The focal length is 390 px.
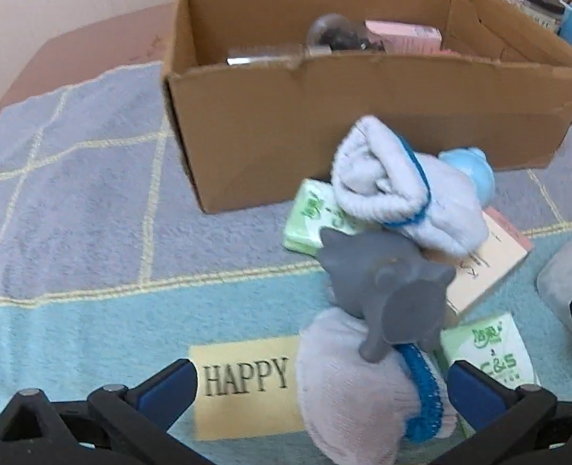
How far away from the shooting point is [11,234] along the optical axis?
9.98 inches

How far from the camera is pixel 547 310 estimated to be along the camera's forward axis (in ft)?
0.642

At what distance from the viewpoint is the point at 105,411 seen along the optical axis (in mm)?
77

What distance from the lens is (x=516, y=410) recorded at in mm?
68

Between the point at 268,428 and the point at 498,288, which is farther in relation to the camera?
the point at 498,288

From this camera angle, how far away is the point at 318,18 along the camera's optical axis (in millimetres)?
351

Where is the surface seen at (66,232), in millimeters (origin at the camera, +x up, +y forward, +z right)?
(3, 250, -159)

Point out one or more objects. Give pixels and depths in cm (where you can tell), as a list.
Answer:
- pink box (404,35): 34.2 cm
- beige box (483,269): 19.1 cm
- blue plush (470,171)
- blue checked cloth (65,212): 26.2 cm
- grey toy elephant (389,291): 13.9 cm
- open cardboard box (336,92): 18.9 cm

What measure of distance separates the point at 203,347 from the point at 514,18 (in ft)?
1.169

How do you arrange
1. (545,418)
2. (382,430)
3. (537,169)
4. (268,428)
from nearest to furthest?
(545,418), (382,430), (268,428), (537,169)

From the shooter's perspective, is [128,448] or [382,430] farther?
[382,430]

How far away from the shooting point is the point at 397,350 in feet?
0.501

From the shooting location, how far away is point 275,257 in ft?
0.754

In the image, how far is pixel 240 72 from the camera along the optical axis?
6.78 inches

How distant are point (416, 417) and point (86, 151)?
319 millimetres

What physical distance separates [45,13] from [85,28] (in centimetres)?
60.1

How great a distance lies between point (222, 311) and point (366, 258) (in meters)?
0.089

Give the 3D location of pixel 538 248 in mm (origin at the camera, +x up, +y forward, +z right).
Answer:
(-7, 224, 170)
